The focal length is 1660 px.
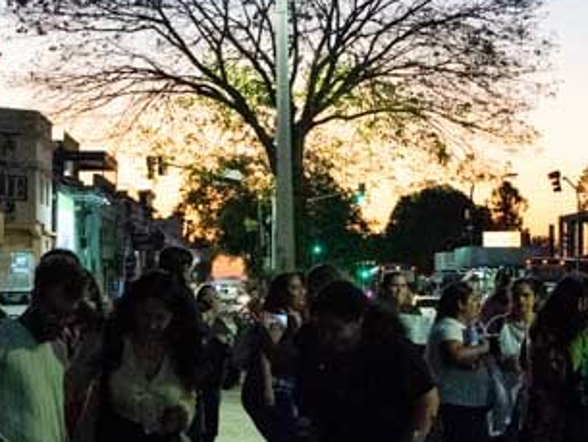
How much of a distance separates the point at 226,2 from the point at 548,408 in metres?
28.6

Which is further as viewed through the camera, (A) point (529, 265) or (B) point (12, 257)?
(A) point (529, 265)

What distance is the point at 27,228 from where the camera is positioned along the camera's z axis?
75755 millimetres

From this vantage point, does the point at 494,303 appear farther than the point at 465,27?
No

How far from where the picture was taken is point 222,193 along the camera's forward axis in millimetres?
65458

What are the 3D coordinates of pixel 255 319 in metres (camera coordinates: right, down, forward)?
(-0.27, 0.70, 11.78)

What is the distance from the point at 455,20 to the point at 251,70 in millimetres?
4757

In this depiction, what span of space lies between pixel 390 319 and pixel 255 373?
476 cm

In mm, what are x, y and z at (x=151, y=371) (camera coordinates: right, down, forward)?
(-605, 638, 7016)

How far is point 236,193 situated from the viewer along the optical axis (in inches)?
2757

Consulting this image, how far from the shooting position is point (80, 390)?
700cm

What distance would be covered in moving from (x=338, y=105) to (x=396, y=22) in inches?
101

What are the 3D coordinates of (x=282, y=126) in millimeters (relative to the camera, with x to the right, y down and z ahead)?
(-192, -1551, 27470)

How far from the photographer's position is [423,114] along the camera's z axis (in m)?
37.0

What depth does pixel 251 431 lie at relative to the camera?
64.1 feet

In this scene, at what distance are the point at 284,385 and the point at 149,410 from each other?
5.06 meters

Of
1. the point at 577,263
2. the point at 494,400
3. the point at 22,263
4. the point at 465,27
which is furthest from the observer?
the point at 577,263

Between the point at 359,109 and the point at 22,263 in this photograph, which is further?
the point at 22,263

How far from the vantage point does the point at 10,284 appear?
55.8m

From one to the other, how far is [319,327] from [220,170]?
33.7 m

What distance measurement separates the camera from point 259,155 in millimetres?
40617

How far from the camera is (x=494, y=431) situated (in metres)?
11.4

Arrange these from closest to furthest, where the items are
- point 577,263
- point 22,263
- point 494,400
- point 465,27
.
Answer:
1. point 494,400
2. point 465,27
3. point 22,263
4. point 577,263
